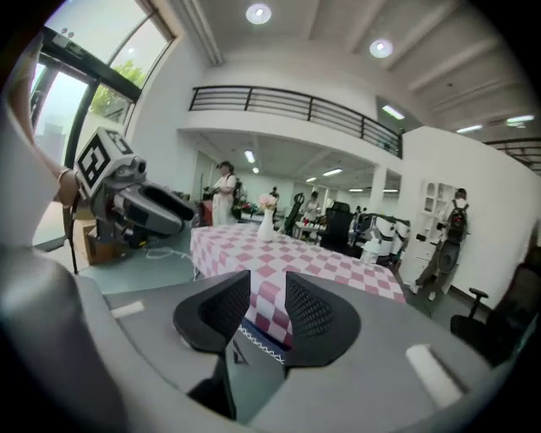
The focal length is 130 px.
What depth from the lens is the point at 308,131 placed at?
7.391ft

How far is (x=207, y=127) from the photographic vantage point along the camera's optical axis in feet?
7.317

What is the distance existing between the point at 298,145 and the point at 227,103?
1.892 metres

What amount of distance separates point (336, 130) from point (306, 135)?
27.24 inches

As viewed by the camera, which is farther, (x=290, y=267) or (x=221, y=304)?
(x=290, y=267)

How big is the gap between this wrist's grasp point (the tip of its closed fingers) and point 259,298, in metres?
0.392

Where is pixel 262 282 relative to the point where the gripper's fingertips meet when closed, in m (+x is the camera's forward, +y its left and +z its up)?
(0.306, 0.022, -0.194)

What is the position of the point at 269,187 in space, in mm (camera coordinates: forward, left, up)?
(5599, 63, 1094)

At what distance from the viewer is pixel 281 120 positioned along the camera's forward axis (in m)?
2.210

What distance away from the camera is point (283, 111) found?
7.466 ft

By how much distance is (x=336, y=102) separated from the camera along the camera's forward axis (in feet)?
7.218

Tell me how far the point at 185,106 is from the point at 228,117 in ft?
4.157

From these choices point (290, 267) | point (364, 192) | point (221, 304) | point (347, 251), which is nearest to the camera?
point (221, 304)

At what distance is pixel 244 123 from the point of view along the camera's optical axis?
222.4 cm

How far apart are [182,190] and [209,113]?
6.941 feet

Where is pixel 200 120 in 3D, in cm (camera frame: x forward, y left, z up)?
(219.4, 151.1, 197.6)

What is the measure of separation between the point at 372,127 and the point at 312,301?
12.587 feet

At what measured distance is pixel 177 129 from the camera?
2264mm

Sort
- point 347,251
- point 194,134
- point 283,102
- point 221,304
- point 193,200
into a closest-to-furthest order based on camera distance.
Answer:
point 221,304
point 347,251
point 283,102
point 194,134
point 193,200

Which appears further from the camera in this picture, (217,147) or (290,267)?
(217,147)

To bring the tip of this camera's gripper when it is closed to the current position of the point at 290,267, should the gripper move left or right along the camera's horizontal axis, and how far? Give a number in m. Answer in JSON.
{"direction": "right", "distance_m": 0.094}

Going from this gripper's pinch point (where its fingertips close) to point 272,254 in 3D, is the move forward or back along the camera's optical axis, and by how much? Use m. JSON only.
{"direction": "forward", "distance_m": 0.526}

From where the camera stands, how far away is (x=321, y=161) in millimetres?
3575

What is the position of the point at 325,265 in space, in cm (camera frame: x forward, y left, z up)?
(58.0, -27.2, -26.7)

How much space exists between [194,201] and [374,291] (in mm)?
4210

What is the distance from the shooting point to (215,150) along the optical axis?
163.21 inches

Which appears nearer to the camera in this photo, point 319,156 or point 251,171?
point 319,156
